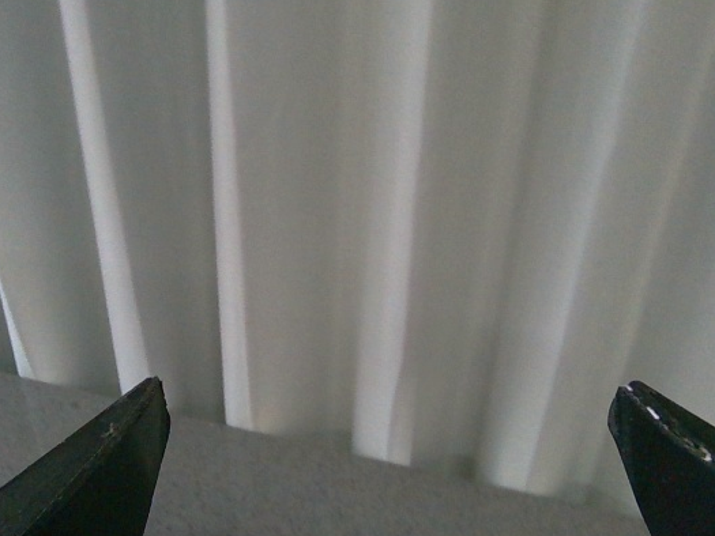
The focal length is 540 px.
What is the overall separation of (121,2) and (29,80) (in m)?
0.145

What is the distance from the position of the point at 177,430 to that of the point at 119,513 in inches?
22.97

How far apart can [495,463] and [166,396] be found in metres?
0.391

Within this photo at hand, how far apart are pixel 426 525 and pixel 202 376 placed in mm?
329

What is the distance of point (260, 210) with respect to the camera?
0.521 metres

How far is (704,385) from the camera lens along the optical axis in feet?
1.625

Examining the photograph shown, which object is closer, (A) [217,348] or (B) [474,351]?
(B) [474,351]

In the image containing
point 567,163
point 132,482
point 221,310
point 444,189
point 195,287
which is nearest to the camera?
point 132,482

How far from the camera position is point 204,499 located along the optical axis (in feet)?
1.725

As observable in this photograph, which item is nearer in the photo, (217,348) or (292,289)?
(292,289)

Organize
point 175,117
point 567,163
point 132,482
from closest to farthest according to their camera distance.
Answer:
point 132,482, point 567,163, point 175,117

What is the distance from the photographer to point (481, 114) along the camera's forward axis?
0.467m

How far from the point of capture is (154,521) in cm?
49.7

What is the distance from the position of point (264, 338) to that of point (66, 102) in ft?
1.050

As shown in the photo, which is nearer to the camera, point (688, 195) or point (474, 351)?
point (688, 195)

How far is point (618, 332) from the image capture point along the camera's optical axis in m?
0.512

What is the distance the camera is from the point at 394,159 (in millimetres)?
467

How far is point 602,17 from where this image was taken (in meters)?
0.404

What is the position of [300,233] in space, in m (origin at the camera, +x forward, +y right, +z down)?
(0.546, -0.058, -0.035)

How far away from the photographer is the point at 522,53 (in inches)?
17.53

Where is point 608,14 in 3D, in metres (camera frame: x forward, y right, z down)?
(0.400, 0.182, -0.185)

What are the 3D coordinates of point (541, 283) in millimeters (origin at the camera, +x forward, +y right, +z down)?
(485, 162, 14)

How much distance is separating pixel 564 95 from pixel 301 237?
0.884ft
